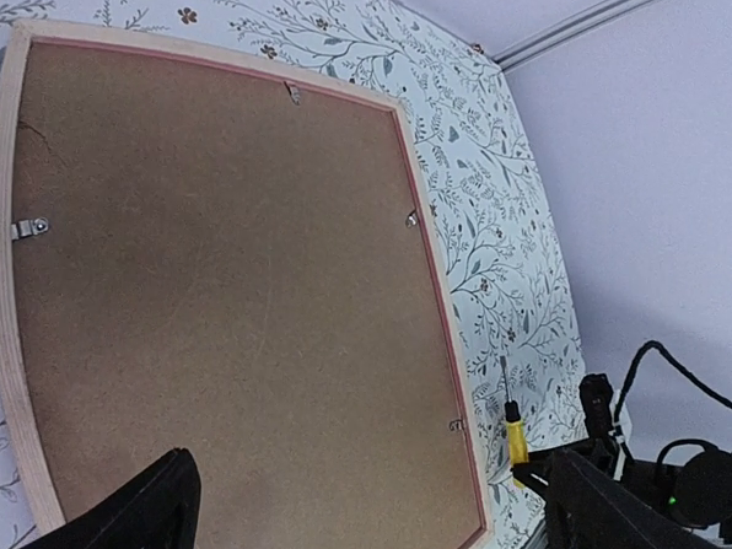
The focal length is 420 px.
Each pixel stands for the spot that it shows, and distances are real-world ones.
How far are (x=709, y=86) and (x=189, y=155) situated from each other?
2.457 ft

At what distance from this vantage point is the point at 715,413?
52.0 cm

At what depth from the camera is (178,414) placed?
7.44 inches

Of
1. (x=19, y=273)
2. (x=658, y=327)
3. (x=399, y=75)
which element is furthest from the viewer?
(x=658, y=327)

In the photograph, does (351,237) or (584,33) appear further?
(584,33)

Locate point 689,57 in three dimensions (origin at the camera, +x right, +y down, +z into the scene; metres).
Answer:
(0.542, -0.362, 0.487)

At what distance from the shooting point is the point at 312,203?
0.926ft

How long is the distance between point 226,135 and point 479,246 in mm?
309

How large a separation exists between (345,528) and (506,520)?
0.816 ft

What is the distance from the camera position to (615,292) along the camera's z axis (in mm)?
634

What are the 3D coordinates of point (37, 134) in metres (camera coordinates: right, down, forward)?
(-0.168, -0.071, 0.160)

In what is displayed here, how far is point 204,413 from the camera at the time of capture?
19.9cm

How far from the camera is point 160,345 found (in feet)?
0.63

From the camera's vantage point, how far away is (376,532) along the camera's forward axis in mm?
255

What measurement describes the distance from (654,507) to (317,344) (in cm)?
31.3

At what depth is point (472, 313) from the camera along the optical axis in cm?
41.5

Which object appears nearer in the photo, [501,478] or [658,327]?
[501,478]

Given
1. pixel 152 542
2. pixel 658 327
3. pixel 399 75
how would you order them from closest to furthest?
pixel 152 542 < pixel 399 75 < pixel 658 327

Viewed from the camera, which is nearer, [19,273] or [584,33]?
[19,273]

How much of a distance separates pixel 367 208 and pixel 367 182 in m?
0.02

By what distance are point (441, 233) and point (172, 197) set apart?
267mm

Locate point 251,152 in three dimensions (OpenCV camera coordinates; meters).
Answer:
(-0.074, -0.078, 0.254)

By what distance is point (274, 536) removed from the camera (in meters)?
0.20
